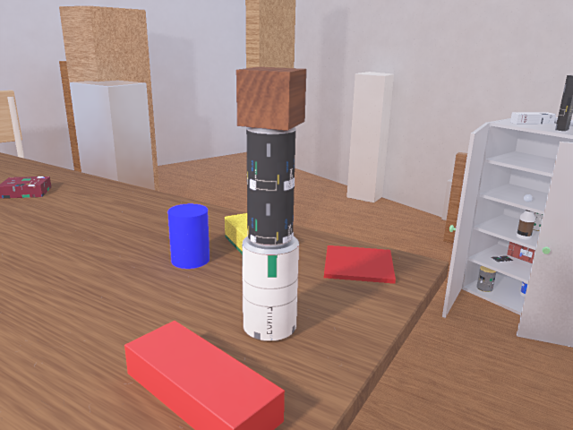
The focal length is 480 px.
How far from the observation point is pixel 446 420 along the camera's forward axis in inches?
60.03

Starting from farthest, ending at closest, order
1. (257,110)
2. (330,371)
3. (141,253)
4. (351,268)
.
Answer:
(141,253) → (351,268) → (330,371) → (257,110)

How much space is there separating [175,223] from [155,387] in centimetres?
29.7

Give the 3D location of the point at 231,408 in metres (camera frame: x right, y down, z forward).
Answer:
(-0.048, 0.170, 0.420)

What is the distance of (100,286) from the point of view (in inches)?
27.31

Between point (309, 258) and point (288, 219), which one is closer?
point (288, 219)

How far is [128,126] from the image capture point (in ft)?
8.649

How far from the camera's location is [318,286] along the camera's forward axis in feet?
2.318

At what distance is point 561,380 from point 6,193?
1847 mm

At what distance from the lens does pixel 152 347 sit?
1.641 feet

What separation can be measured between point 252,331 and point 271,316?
0.035 metres

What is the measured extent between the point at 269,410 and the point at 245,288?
6.39 inches

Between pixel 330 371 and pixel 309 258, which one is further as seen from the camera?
pixel 309 258

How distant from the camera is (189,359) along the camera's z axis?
482 millimetres

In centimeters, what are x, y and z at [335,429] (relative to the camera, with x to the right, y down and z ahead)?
(4.6, 20.3, 45.3)

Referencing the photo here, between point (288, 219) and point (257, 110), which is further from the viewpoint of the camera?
point (288, 219)

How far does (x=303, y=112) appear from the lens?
0.522 meters

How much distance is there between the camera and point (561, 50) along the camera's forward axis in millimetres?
2474

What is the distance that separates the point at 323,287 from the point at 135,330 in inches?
10.57

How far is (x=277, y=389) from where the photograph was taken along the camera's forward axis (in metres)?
0.445

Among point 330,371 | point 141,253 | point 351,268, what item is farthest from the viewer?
point 141,253

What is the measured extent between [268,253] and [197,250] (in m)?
0.245

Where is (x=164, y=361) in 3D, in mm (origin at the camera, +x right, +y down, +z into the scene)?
(-122, 146, 479)
